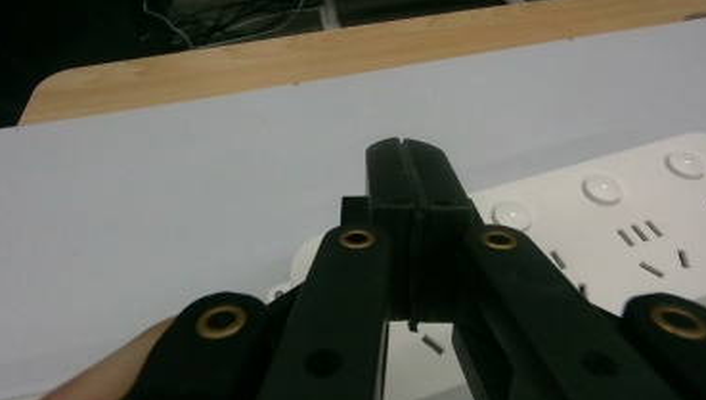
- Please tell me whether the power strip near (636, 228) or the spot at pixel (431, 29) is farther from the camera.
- The spot at pixel (431, 29)
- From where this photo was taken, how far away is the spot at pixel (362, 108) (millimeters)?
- Roughly 256 mm
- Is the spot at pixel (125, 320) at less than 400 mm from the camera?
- Yes
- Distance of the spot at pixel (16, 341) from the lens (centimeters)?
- Roughly 17.3 cm
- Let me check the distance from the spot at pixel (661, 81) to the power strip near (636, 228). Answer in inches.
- Roughly 6.4 in
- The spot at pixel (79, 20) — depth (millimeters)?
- Roughly 1127 mm
